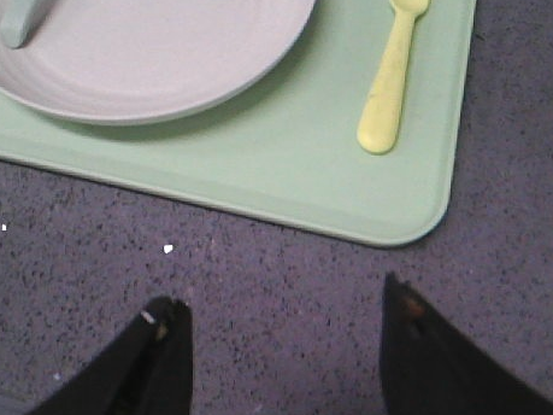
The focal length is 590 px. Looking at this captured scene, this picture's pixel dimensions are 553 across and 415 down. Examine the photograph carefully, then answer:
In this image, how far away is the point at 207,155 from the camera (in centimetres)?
33.5

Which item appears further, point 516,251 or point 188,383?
point 516,251

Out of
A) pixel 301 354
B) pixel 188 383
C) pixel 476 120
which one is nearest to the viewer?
pixel 188 383

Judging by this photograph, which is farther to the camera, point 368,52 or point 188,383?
point 368,52

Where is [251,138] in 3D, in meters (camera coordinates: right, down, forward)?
(-0.015, -0.040, 0.341)

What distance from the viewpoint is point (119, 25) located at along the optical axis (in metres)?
0.38

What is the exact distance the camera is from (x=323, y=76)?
360 millimetres

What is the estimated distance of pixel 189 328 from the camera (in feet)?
0.39

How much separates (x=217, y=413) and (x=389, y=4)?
0.885ft

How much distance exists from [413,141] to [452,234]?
58 mm

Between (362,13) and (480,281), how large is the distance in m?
0.19

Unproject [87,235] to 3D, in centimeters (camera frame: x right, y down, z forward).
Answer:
(-10.0, 1.5, 31.6)

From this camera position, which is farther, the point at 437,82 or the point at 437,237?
the point at 437,82

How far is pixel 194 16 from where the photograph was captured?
1.244 feet

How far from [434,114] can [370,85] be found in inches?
1.64

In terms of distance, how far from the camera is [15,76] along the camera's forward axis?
1.131 feet

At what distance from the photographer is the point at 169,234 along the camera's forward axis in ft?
1.04

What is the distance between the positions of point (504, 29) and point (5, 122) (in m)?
0.31

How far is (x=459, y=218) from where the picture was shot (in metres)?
0.32

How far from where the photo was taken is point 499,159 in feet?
1.10

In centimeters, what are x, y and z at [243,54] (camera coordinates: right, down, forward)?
(-2.0, -9.5, 36.5)

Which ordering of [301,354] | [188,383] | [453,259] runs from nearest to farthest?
[188,383]
[301,354]
[453,259]

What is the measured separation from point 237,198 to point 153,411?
23.3 centimetres
